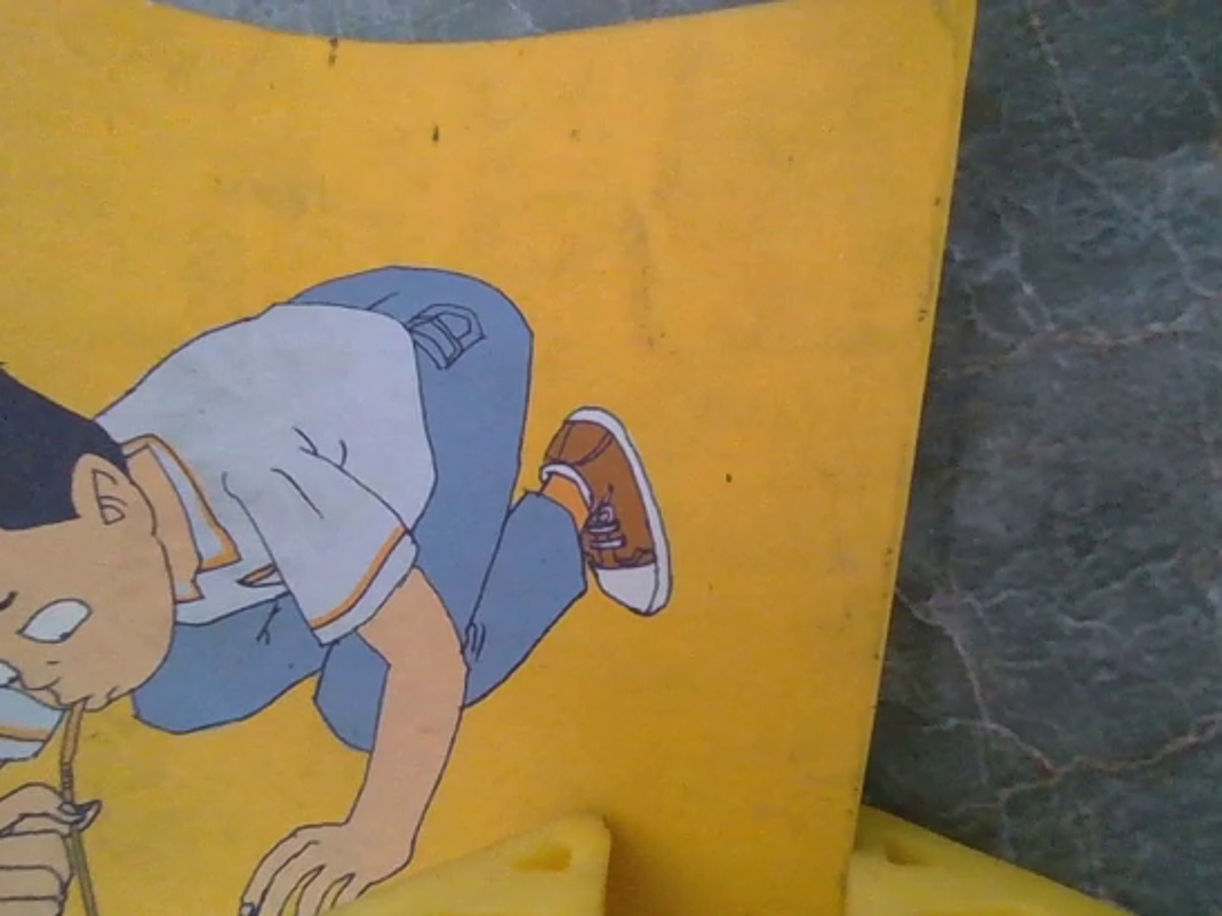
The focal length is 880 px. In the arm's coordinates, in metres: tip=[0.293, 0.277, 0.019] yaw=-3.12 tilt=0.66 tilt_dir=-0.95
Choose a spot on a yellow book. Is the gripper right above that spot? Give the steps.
Yellow book: pixel (459, 389)
Where the gripper would land: (727, 857)
Gap right in the picture: about -0.030 m
Gap up in the picture: about 0.052 m
Picture right, in the arm's axes = (cos(yaw), sin(yaw)) = (cos(-3.12), sin(-3.12)) = (-1.000, -0.022)
Picture up, in the arm's axes = (-sin(yaw), cos(yaw)) = (0.022, -1.000)
Move = gap right * picture right + gap up * picture up = -0.030 * (-1.000, -0.022) + 0.052 * (0.022, -1.000) = (0.031, -0.051) m
Goal = tip + move = (0.293, 0.277) + (0.031, -0.051) = (0.324, 0.226) m
Length of the move = sqrt(0.031^2 + (-0.051)^2) = 0.060 m
Lined up (within 0.02 m)? 0.060 >= 0.02, so no
